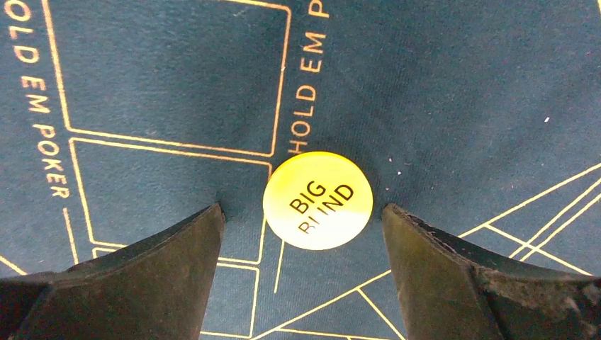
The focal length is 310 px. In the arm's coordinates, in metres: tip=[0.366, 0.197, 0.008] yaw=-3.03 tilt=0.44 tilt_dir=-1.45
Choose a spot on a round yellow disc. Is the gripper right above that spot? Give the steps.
Round yellow disc: at (317, 200)
Where the gripper would land: (301, 211)
Offset right in the picture ≈ 0.007 m
Offset up in the picture ≈ 0.009 m
Picture right, in the arm's axes = (cos(yaw), sin(yaw)) = (cos(-3.03), sin(-3.03)) = (-0.994, -0.111)
Picture up, in the arm's axes = (-sin(yaw), cos(yaw)) = (0.111, -0.994)
Move = offset right × picture right + offset up × picture up = 0.007 × (-0.994, -0.111) + 0.009 × (0.111, -0.994) = (-0.006, -0.010) m
Goal = tip + move = (0.366, 0.197) + (-0.006, -0.010) = (0.360, 0.187) m
Distance to move = √((-0.006)² + (-0.010)²) = 0.012 m
Lined up (within 0.02 m)? 0.012 < 0.02, so yes
